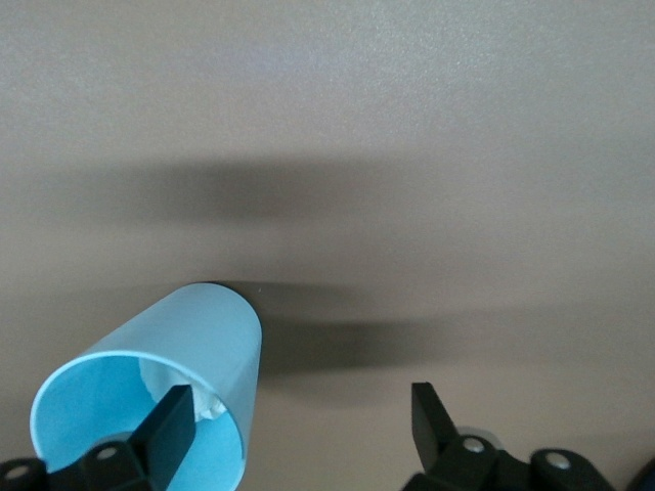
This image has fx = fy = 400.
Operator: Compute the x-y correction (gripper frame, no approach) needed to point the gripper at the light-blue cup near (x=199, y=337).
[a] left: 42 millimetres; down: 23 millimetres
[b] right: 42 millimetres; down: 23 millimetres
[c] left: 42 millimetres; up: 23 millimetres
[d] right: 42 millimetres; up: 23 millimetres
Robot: c
